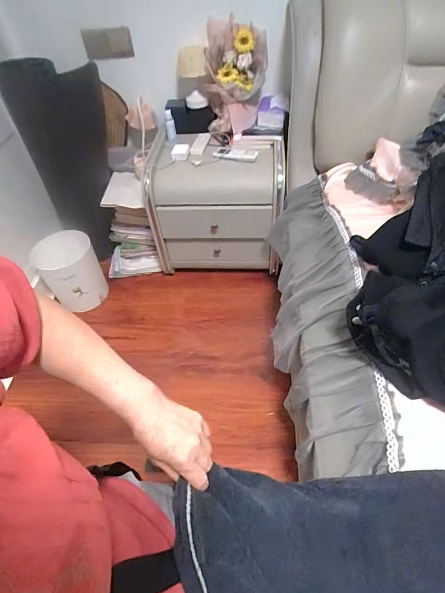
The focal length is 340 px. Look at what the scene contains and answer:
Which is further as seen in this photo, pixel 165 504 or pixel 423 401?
pixel 423 401

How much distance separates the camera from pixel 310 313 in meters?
0.843

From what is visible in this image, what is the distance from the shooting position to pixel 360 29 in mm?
907

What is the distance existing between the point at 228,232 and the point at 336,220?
15.81 inches

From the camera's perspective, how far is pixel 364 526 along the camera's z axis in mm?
467

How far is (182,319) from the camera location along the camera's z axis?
130.8 cm

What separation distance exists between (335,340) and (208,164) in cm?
75.8

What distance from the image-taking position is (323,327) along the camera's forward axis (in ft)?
2.588

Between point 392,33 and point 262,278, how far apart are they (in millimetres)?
828

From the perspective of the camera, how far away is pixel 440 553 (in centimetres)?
44.2

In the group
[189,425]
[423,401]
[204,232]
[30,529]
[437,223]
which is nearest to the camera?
[30,529]

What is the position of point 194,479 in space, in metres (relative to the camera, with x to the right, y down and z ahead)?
(-0.033, 0.217, 0.408)

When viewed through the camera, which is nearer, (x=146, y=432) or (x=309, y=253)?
(x=146, y=432)

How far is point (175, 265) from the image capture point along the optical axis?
139.3 cm

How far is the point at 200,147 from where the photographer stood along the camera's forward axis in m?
1.230

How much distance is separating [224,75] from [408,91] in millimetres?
558

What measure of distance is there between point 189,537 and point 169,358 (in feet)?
2.667

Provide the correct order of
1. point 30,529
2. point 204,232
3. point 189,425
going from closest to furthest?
point 30,529 → point 189,425 → point 204,232

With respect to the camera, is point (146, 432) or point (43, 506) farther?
point (146, 432)

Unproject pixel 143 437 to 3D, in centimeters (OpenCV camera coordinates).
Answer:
(-9.5, 16.9, 41.3)

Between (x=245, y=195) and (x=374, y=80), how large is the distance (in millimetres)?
464

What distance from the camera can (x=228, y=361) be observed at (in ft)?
3.839

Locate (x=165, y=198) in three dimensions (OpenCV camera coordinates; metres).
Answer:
(-0.193, -0.330, 1.159)
